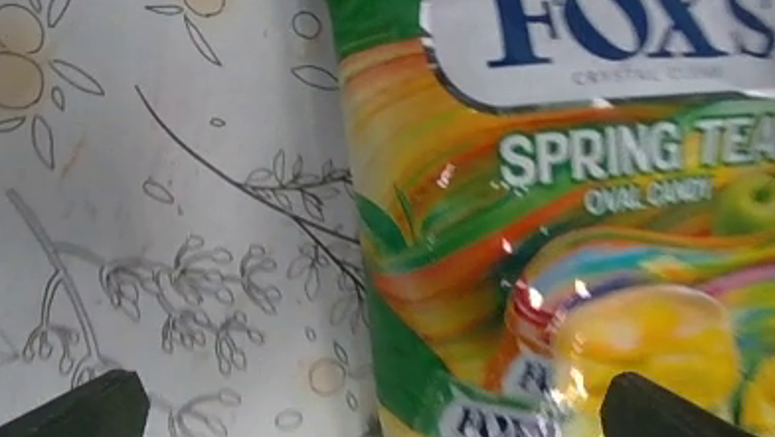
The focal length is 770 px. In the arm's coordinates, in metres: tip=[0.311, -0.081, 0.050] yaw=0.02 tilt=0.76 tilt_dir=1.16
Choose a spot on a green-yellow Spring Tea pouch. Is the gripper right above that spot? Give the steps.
Green-yellow Spring Tea pouch: pixel (590, 26)
Going straight down, the gripper lands at: (315, 342)
Error right in the picture ≈ 0.052 m
Error up in the picture ≈ 0.071 m
Picture right, in the arm's axes = (cos(yaw), sin(yaw)) = (cos(0.02), sin(0.02)) = (1.000, 0.020)
Picture up, in the arm's axes = (-sin(yaw), cos(yaw)) = (-0.020, 1.000)
Move = error right × picture right + error up × picture up = 0.052 × (1.000, 0.020) + 0.071 × (-0.020, 1.000) = (0.051, 0.072) m
Target = tip + move = (0.311, -0.081) + (0.051, 0.072) = (0.362, -0.009) m
Distance to move = √(0.051² + 0.072²) = 0.088 m
Lined up (within 0.02 m)? 0.088 ≥ 0.02, so no
